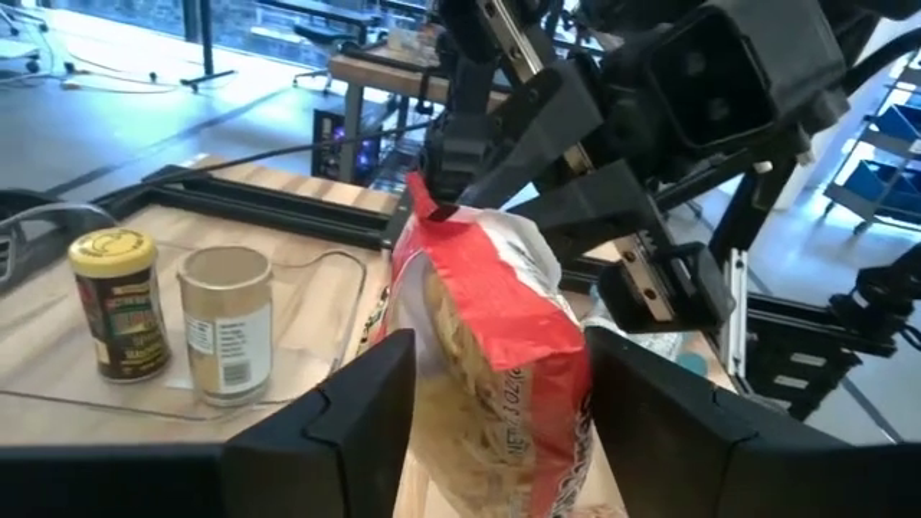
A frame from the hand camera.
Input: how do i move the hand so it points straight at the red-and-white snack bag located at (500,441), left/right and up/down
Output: 0.2 centimeters left, 1.4 centimeters down.
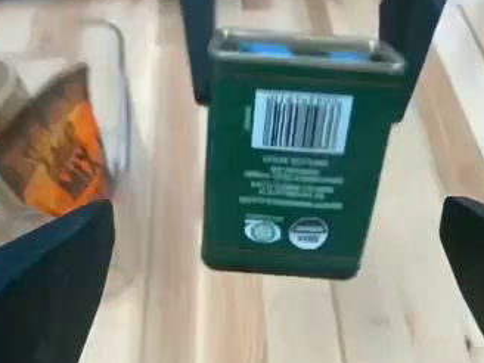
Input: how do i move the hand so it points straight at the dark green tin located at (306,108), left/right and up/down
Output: 0.9 centimeters right, 1.4 centimeters up.
